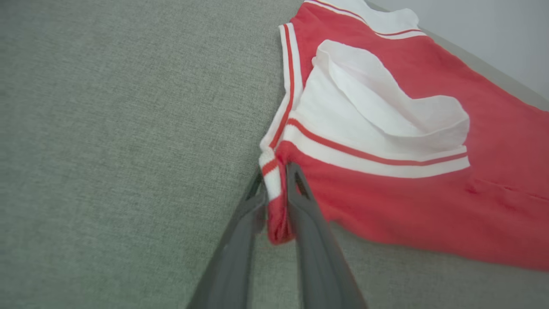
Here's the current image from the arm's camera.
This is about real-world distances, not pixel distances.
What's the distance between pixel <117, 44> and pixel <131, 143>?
3.1 inches
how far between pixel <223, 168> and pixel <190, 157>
0.8 inches
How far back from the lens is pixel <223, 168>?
5.1 inches
